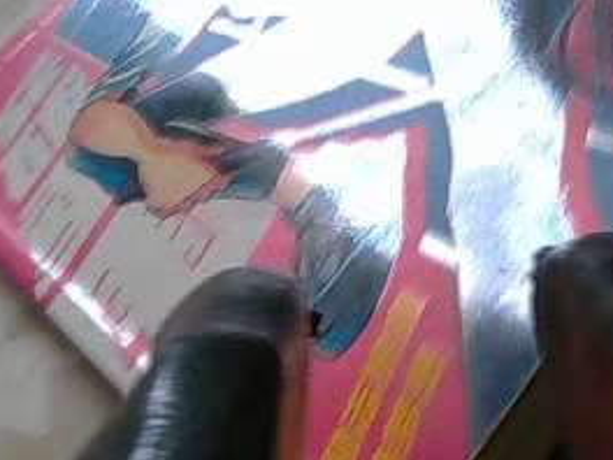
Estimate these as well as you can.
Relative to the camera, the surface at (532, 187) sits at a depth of 136 mm.
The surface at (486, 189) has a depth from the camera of 141 mm.
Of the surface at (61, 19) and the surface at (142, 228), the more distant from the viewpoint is the surface at (61, 19).
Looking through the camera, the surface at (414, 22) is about 175 mm away.
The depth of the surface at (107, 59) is 240 mm.
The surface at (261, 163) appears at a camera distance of 177 mm.
